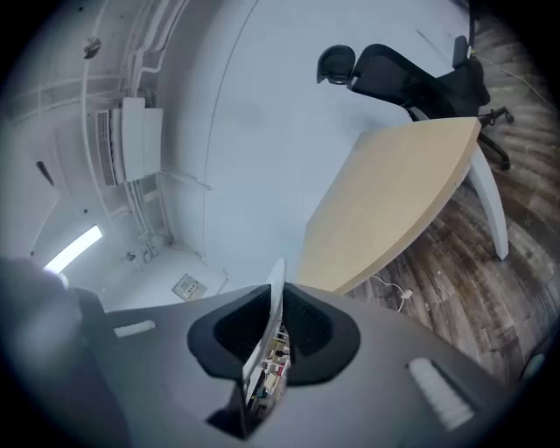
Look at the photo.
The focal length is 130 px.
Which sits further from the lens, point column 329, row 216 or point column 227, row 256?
Point column 227, row 256.

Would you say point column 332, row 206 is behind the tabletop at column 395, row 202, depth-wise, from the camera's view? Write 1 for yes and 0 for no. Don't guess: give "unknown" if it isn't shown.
1

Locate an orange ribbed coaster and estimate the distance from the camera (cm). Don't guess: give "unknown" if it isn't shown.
unknown

